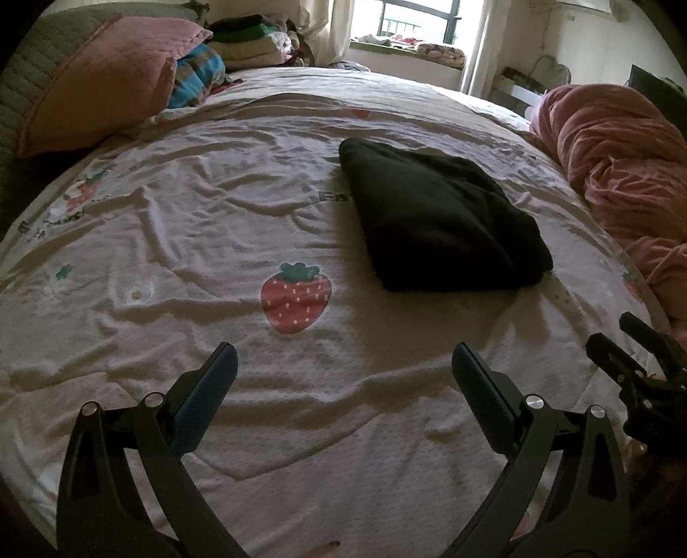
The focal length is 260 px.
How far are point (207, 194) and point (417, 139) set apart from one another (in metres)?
0.408

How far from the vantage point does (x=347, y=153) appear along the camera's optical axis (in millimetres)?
317

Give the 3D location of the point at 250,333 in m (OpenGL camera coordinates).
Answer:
(-0.066, -0.043, -0.179)

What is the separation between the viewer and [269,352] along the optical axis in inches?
6.71

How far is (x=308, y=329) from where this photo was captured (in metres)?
0.186

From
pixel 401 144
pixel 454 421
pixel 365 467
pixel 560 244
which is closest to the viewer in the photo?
pixel 365 467

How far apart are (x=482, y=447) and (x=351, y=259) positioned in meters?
0.191

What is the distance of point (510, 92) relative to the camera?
6.214 ft

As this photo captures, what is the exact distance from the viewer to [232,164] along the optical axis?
13.53 inches

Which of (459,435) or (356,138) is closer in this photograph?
(459,435)

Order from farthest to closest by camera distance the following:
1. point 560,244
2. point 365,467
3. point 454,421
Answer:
1. point 560,244
2. point 454,421
3. point 365,467

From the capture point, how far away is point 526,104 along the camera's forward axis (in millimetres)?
1783

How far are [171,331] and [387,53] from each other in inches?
116.48

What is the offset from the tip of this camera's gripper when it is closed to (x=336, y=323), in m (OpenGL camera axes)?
(-0.004, -0.002, -0.061)

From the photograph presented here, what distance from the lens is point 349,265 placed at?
237mm

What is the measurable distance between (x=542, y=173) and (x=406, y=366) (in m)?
0.663

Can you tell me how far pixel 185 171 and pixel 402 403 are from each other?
0.397m

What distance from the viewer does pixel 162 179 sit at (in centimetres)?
30.0

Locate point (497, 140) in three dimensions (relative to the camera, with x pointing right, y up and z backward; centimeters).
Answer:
(45.3, 39.1, -60.8)

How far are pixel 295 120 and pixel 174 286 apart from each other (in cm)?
41.8

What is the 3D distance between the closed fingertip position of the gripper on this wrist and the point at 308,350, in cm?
5.3

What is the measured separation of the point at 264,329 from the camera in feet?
0.600

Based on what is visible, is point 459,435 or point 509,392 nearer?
point 509,392

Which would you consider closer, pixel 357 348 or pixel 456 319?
pixel 357 348

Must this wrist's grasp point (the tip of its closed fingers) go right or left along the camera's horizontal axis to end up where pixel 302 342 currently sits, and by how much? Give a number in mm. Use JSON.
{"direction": "left", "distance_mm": 28}

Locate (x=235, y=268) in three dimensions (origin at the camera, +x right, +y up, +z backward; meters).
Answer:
(-0.095, 0.004, -0.223)

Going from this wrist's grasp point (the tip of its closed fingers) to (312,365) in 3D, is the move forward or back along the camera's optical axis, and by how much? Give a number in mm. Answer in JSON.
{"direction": "forward", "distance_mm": 37}
